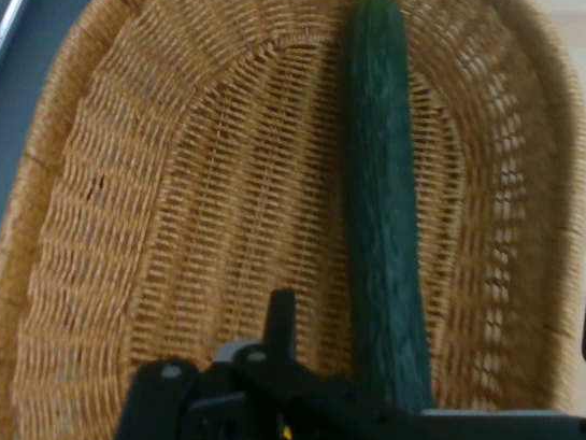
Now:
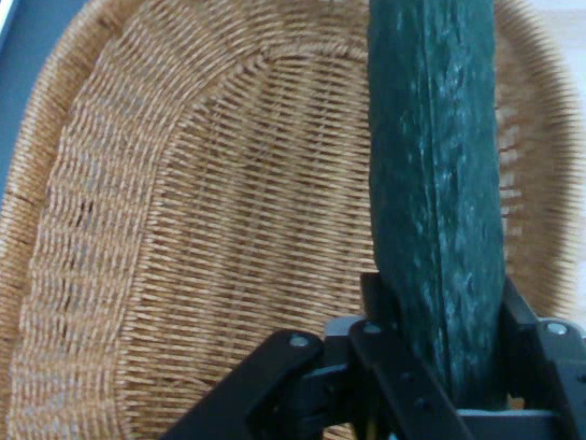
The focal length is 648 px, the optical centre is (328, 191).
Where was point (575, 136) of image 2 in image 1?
[576, 114]
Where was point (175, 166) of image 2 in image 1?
[186, 146]
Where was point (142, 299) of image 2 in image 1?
[149, 275]
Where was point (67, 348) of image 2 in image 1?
[72, 321]
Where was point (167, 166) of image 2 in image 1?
[177, 146]
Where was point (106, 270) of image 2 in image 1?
[114, 245]
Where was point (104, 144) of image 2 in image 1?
[118, 121]
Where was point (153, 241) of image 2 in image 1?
[161, 218]
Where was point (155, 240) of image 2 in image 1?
[163, 217]
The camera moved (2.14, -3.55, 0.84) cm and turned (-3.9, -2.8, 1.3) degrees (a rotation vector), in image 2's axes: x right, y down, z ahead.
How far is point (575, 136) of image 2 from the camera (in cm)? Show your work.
Same point in image 1: (576, 114)
Lens distortion: small
Without the rotation = (576, 114) rotated by (3.9, 2.8, -1.3) degrees = (614, 61)
Shift in y = 61 − 136 = -75 px
Pixels from centre = 61 − 191 = -130 px
Depth = (focal length × move down − pixels from centre × move ahead) ÷ shift = (648 × (-3.55) − (-130) × 0.84) ÷ (-75) = (-2300.4 − (-109.2)) ÷ (-75) = -2191.2 ÷ (-75) = 29.2 cm
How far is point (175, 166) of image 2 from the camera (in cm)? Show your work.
Same point in image 1: (186, 146)
Lens distortion: small
Without the rotation = (186, 146) rotated by (3.9, 2.8, -1.3) degrees = (217, 105)
Shift in y = 105 − 166 = -61 px
Pixels from centre = 105 − 191 = -86 px
Depth = (focal length × move down − pixels from centre × move ahead) ÷ shift = (648 × (-3.55) − (-86) × 0.84) ÷ (-61) = (-2300.4 − (-72.24)) ÷ (-61) = -2228.16 ÷ (-61) = 36.5 cm
